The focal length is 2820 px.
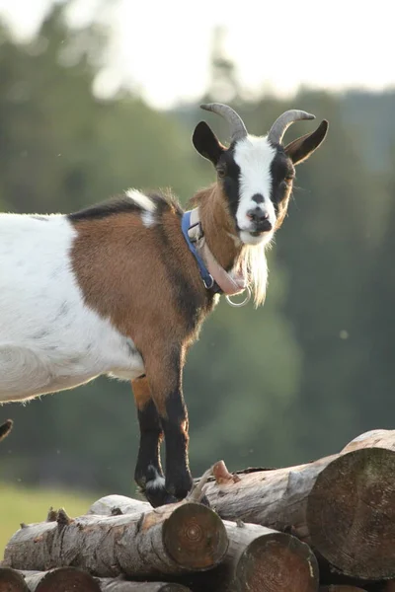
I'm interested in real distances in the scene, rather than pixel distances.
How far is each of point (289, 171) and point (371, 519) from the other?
3.46m

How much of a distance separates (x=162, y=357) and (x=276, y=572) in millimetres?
3028

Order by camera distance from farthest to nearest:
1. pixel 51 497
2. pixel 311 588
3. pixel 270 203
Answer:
pixel 51 497, pixel 270 203, pixel 311 588

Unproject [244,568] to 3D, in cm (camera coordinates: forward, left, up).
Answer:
(1466, -24, -142)

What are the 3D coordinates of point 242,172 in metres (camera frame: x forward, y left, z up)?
(17.58, -0.28, 0.77)

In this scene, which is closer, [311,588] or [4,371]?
[311,588]

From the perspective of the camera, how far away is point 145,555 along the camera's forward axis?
606 inches

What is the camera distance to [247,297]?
1917 centimetres

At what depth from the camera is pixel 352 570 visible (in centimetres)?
1518

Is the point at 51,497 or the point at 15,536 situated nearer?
the point at 15,536

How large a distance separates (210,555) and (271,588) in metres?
0.39

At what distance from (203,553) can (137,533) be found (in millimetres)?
899

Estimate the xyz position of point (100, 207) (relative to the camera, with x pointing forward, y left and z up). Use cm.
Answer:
(1856, 64, 58)

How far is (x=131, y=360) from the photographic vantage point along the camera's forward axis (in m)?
17.6

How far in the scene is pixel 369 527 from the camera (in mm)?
15062

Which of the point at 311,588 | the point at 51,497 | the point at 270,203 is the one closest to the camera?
the point at 311,588

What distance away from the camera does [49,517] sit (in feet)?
62.9

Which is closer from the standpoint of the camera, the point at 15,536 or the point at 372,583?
the point at 372,583

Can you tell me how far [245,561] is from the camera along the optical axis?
14664 millimetres

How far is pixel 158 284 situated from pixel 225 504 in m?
1.60

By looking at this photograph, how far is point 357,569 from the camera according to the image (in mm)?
15156

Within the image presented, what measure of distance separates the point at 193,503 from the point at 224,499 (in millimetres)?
2348

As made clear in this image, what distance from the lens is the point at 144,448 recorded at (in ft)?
61.3
